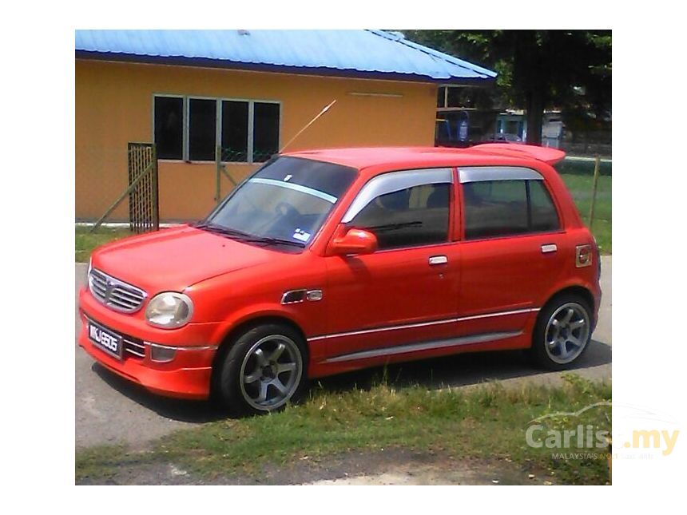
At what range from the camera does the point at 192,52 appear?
11.6 metres

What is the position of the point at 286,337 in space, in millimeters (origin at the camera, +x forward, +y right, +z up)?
(5043, -360, -503)

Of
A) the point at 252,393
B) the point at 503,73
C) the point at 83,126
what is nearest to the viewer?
the point at 252,393

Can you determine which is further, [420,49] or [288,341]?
[420,49]

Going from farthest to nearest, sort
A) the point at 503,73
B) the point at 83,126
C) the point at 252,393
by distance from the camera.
the point at 503,73
the point at 83,126
the point at 252,393

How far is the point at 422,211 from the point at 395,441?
1.71 meters

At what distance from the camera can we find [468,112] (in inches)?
555

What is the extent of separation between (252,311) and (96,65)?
7.28m

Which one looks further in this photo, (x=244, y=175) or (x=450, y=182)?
(x=244, y=175)

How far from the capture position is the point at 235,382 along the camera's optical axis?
490 cm

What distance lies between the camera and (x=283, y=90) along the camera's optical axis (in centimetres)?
1314

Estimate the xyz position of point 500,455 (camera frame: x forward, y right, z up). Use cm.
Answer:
(466, 91, -115)

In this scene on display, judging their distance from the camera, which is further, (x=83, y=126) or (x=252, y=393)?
(x=83, y=126)

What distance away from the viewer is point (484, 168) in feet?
19.8

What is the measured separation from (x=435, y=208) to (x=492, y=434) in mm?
1668

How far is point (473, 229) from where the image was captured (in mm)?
5820

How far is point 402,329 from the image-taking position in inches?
218

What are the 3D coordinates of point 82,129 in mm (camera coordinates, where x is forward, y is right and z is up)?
(10172, -3313, 1624)

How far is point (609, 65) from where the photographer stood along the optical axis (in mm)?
6168

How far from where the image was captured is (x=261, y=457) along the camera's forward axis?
4.47m

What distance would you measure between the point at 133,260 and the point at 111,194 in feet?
20.4

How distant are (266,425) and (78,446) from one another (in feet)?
3.57

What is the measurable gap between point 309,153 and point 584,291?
2.42 m
